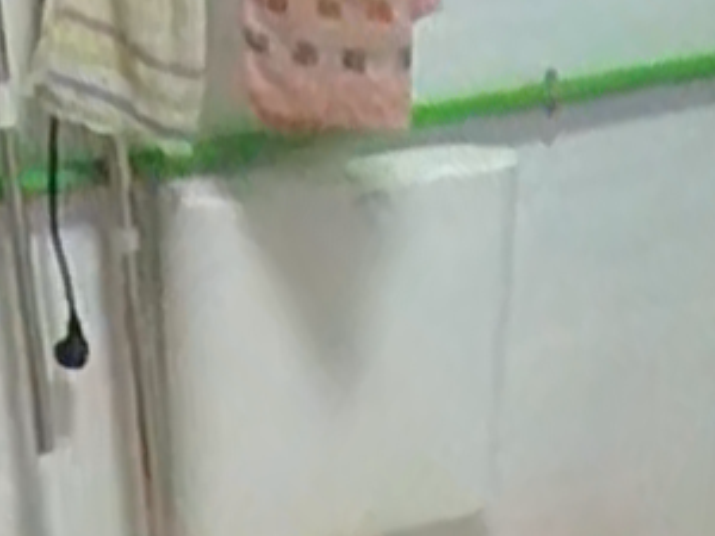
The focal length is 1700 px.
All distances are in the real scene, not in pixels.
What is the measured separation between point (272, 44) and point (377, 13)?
0.10 meters

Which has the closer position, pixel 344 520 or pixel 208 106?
pixel 208 106

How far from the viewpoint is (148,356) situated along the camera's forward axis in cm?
166.1

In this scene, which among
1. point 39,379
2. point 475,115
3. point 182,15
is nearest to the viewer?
point 182,15

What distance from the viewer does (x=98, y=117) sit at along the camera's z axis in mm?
1542

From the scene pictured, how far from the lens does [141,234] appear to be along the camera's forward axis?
1617 millimetres

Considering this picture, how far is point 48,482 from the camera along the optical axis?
1.66 m

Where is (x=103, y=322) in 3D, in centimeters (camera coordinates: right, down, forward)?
(-23.9, 5.1, 164.5)

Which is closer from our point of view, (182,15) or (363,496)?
(182,15)

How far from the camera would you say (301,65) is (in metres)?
1.47

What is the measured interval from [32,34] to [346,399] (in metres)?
0.46

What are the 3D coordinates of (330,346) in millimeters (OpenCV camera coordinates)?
(-26, 77, 1684)

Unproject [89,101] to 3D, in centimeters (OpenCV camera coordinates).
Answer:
(-23.8, -14.9, 153.9)

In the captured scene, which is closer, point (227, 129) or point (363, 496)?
point (227, 129)

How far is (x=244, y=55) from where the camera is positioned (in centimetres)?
149.3

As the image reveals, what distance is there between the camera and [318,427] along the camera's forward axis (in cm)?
170.2

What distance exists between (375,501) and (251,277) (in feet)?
0.98

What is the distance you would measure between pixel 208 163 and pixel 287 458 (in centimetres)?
34.0

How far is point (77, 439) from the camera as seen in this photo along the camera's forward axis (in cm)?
166.2

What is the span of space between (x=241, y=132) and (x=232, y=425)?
12.78 inches

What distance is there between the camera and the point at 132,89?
60.04 inches

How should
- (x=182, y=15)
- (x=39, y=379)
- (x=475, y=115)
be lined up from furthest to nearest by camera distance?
(x=475, y=115)
(x=39, y=379)
(x=182, y=15)

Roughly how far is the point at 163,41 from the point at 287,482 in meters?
0.47
